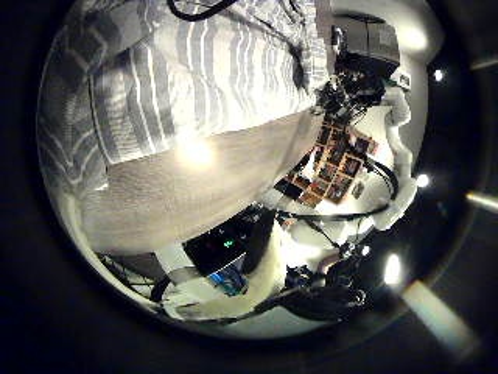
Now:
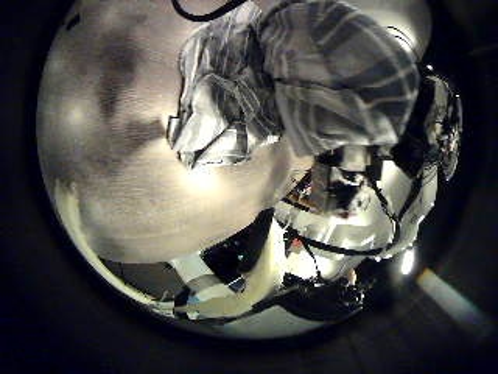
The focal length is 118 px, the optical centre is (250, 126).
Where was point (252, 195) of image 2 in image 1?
[234, 189]
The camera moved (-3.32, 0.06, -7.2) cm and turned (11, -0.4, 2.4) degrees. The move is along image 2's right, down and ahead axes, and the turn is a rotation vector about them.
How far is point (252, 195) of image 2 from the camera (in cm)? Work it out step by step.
Match in image 1: (234, 189)
Lens distortion: too large to triangulate
Depth: about 27.7 cm
